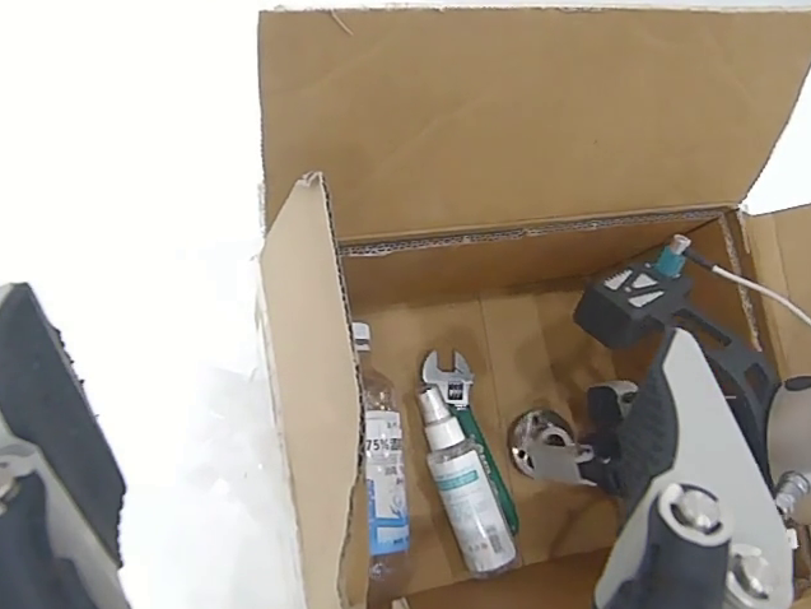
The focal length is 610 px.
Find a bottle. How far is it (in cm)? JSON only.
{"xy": [484, 537], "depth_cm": 43.6}
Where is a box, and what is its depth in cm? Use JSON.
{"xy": [456, 167], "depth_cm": 31.0}
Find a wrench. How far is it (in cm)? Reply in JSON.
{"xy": [456, 382], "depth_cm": 48.3}
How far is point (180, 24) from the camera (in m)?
0.503
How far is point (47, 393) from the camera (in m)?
0.097
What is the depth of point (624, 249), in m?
0.439
